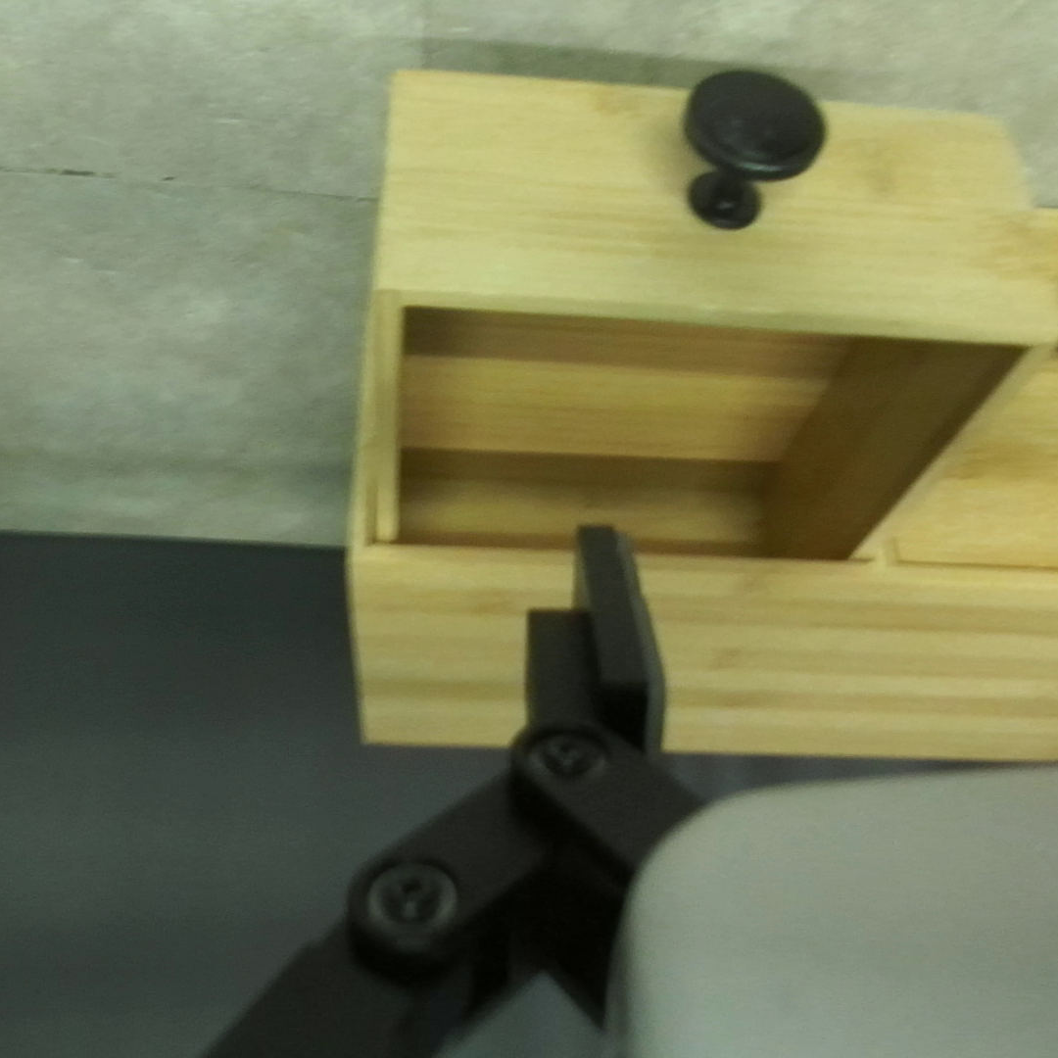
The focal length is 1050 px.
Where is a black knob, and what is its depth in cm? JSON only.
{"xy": [754, 119], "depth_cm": 22.3}
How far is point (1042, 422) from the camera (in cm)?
36.1
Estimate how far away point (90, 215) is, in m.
0.421
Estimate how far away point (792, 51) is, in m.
0.349
